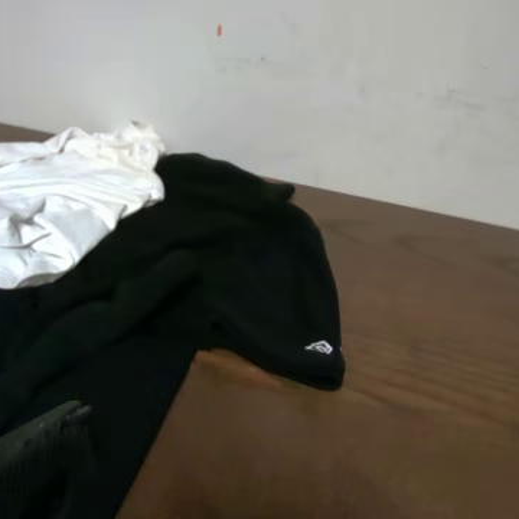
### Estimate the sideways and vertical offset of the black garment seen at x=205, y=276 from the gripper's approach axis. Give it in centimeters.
It's 9 cm left and 10 cm down.

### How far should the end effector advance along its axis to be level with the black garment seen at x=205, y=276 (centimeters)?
Still 26 cm.

